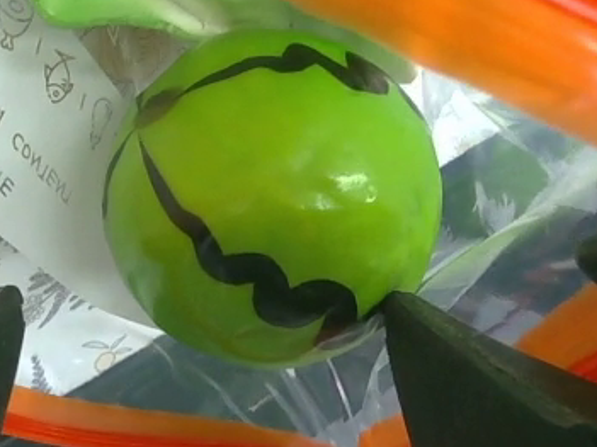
Operator: How far is pixel (104, 45) away from pixel (380, 318)? (Unit: inches)
Robot: That's roughly 3.8 inches.
Operator: Which is closer: pixel (2, 233), pixel (223, 301)?
Robot: It looks like pixel (223, 301) is nearer.
Operator: Between pixel (104, 45) and pixel (392, 140), which is at greater depth?
Robot: Pixel (104, 45).
Operator: Which is farther from the spot the photo was taken from, pixel (380, 318) or pixel (216, 189)?
Robot: Looks like pixel (380, 318).
Operator: Between pixel (216, 189) and pixel (392, 140), how far is it? (Unit: inches)
Robot: 1.5 inches or so.
